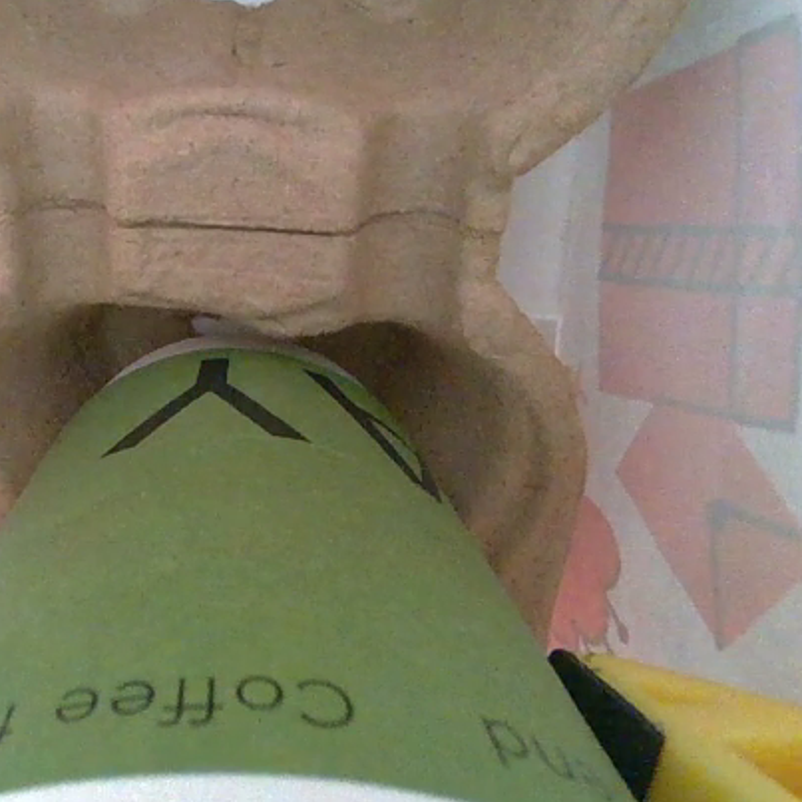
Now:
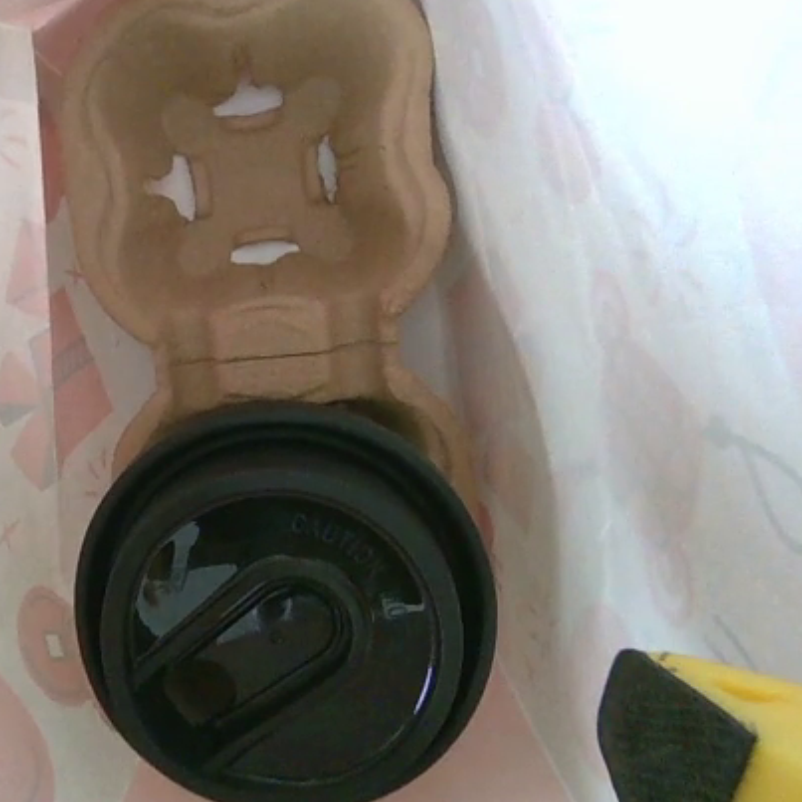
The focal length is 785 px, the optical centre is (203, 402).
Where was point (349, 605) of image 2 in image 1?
out of view
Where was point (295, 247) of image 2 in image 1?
out of view
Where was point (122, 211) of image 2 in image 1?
out of view
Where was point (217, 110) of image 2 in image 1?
out of view
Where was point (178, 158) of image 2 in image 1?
out of view
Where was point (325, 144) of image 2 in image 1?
out of view
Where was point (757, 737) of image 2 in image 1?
on the gripper
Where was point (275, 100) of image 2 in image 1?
out of view
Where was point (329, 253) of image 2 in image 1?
out of view
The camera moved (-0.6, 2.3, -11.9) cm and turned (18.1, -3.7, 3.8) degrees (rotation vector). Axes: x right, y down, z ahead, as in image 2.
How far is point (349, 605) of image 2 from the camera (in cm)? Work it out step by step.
Same point in image 1: out of view, so can't triangulate
Depth ≈ 15.1 cm
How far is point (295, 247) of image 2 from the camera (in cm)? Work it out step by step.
Same point in image 1: out of view, so can't triangulate
Depth ≈ 26.2 cm
